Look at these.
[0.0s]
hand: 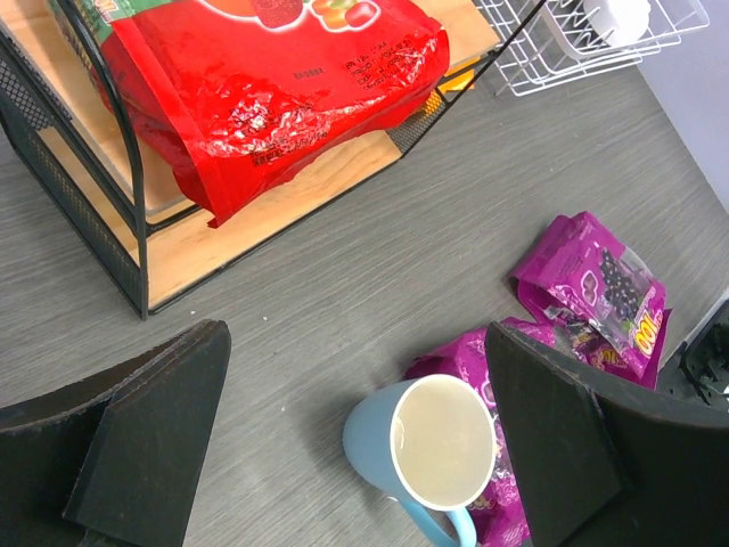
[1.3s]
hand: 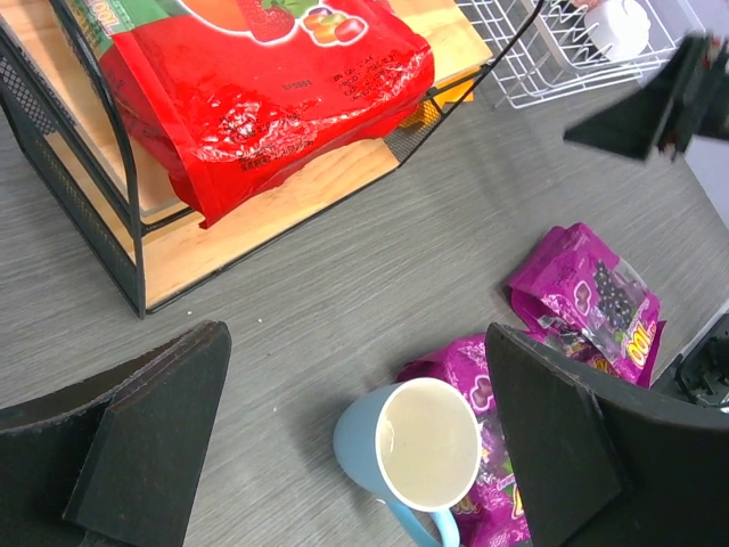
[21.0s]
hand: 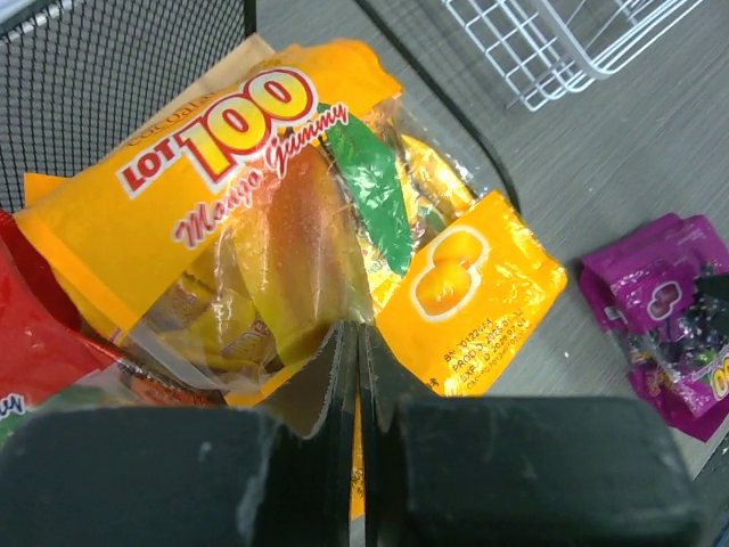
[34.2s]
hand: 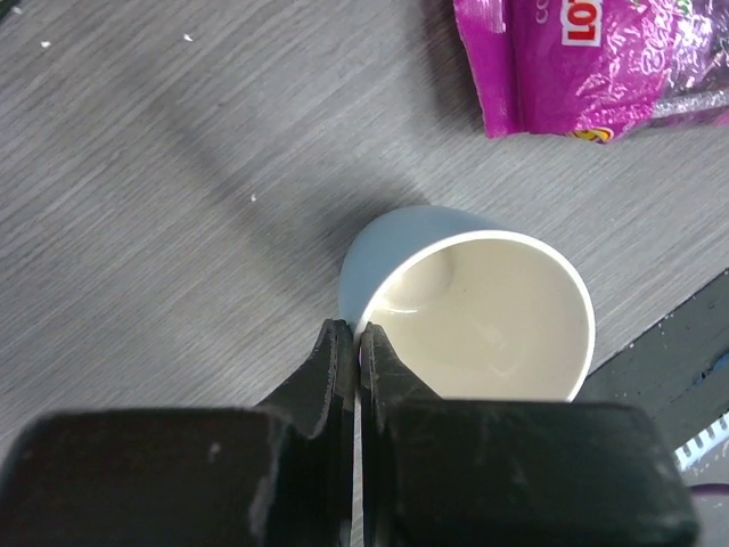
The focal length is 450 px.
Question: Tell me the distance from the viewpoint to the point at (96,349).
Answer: Approx. 22.1 centimeters

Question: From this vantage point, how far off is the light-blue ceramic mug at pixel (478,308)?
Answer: Approx. 20.4 centimeters

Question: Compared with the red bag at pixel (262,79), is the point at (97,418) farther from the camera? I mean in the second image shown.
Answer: No

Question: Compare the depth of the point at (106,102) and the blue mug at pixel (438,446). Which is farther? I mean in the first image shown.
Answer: The blue mug at pixel (438,446)

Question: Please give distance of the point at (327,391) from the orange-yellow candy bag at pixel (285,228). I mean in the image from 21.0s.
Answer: Approx. 7.2 centimeters

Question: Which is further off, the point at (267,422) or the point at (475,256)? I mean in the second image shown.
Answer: The point at (475,256)

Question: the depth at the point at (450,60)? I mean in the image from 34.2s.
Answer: Approx. 21.5 centimeters

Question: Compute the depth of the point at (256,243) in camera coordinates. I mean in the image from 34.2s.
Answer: Approx. 22.2 centimeters

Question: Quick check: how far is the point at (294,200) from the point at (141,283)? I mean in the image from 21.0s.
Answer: Approx. 5.3 centimeters

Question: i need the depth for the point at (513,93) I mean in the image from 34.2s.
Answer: Approx. 18.5 centimeters

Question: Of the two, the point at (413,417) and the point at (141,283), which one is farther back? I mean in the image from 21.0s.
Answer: The point at (141,283)

